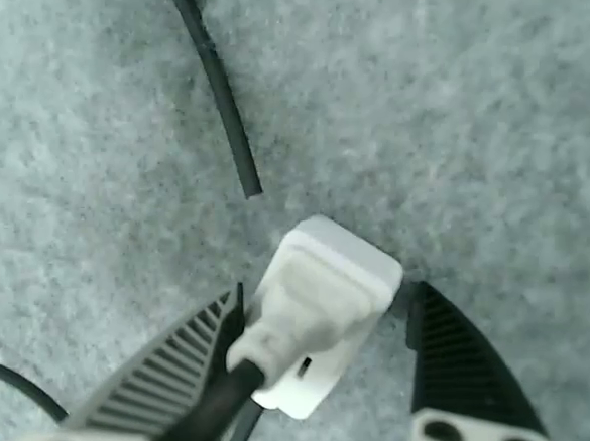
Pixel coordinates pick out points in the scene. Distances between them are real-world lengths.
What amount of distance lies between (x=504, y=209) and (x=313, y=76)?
2.31 inches

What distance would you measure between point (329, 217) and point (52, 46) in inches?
3.81

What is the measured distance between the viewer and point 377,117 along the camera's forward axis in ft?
0.379

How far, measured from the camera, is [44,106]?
143 mm

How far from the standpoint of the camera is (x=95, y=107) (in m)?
0.137

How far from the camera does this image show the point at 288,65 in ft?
0.387

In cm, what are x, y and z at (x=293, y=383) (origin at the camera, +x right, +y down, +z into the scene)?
(0.0, 4.1, 11.6)

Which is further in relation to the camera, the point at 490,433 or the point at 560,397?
the point at 560,397

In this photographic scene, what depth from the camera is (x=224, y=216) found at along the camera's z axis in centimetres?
13.5

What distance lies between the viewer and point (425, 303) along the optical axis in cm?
11.2

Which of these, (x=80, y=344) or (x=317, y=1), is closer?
(x=317, y=1)

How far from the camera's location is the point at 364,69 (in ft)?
0.372

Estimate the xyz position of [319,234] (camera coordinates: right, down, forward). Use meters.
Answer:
(0.006, 0.003, 0.112)

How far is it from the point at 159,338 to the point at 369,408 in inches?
2.81

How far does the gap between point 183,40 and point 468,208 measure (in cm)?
8.8

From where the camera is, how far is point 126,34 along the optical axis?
5.04 inches

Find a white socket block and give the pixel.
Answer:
(321, 375)

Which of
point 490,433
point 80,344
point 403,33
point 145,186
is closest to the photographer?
point 490,433
